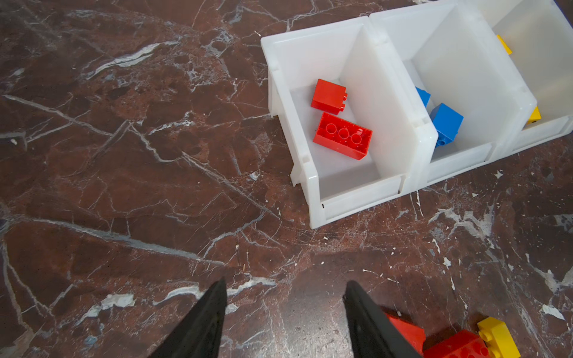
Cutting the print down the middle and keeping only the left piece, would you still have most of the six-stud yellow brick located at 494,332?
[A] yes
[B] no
B
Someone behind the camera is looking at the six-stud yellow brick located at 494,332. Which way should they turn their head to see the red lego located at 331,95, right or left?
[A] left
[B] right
A
